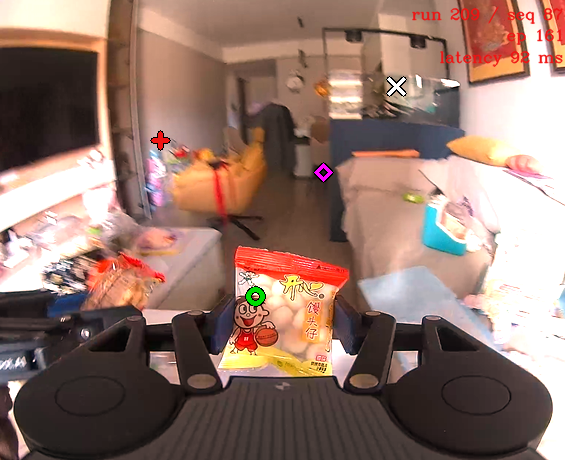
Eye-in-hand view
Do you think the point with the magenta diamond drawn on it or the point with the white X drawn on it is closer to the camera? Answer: the point with the white X drawn on it
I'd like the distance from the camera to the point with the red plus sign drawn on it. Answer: 3143mm
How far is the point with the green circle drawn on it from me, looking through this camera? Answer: 124mm
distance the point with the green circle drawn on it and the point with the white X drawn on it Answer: 2041mm
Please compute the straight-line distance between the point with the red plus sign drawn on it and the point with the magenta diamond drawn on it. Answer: 2197mm
